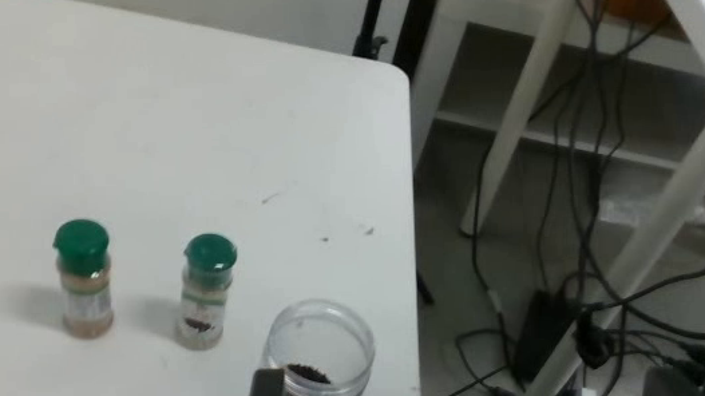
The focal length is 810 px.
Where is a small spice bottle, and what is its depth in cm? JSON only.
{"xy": [82, 241], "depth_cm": 57.1}
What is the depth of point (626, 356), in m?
1.491
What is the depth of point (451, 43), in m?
1.359
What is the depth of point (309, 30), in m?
1.360
